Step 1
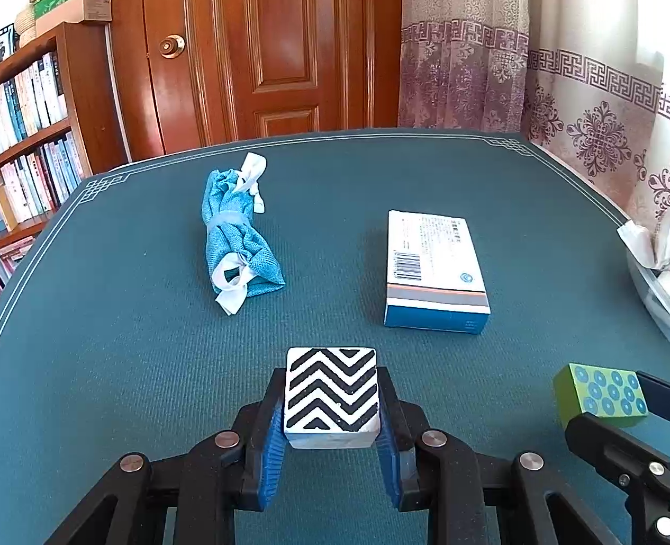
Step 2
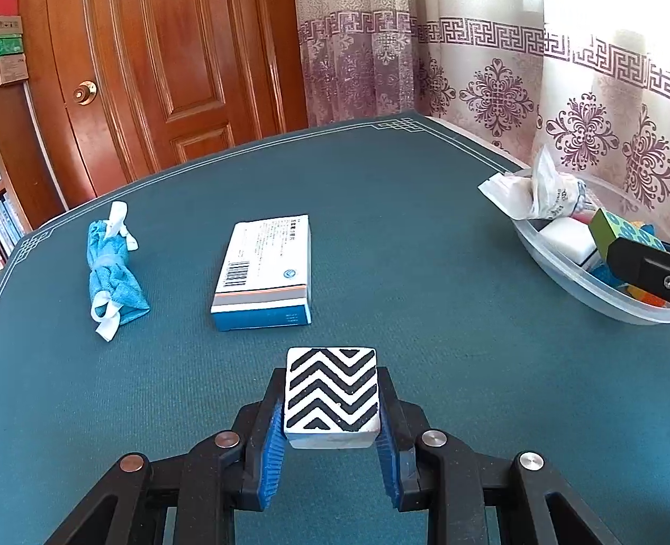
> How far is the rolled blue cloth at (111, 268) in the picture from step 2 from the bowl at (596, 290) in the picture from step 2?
approx 14.1 in
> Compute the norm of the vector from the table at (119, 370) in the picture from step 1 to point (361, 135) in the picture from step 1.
That's roughly 16.8 in.
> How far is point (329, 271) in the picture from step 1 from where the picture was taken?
Around 9.2 in.
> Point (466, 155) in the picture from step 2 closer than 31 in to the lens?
yep
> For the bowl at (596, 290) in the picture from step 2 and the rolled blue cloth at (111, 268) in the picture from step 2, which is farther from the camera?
I think the rolled blue cloth.
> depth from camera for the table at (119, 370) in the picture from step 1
Its depth is about 6.6 in.
